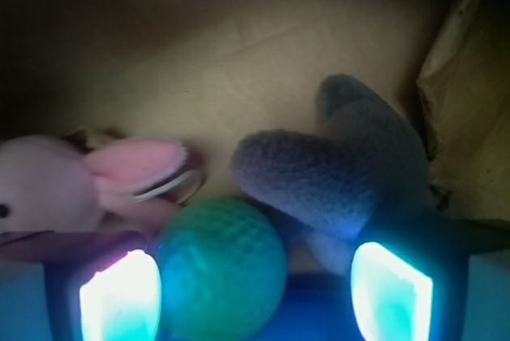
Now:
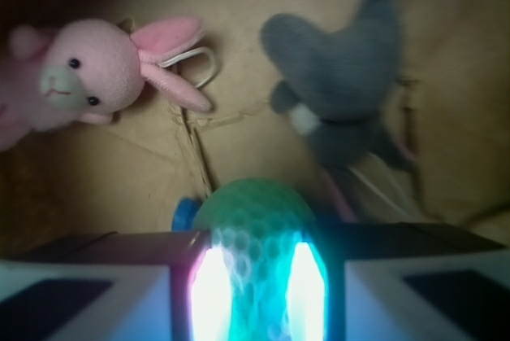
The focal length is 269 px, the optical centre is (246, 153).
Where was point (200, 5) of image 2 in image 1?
[178, 102]
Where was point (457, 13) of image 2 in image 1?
[498, 105]
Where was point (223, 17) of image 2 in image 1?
[208, 117]
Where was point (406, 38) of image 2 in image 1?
[440, 140]
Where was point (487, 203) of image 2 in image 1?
out of view
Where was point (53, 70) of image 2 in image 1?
out of view
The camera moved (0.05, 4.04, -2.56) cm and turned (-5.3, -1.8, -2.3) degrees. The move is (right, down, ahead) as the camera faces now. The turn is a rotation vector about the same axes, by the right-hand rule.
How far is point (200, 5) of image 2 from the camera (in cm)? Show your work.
In image 1: (178, 102)
Lens distortion: small
Corrected for the turn = (178, 102) rotated by (5.3, 1.8, 2.3) degrees = (188, 74)
Shift in y = 74 − 5 = 69 px
Pixels from centre = 74 − 153 = -79 px
Depth = (focal length × move down − pixels from centre × move ahead) / shift = (269 × 4.04 − (-79) × (-2.56)) / 69 = (1086.76 − 202.24) / 69 = 884.52 / 69 = 12.8 cm
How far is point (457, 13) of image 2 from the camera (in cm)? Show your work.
In image 1: (498, 105)
Lens distortion: too large to triangulate
Depth by eye ≈ 10.8 cm
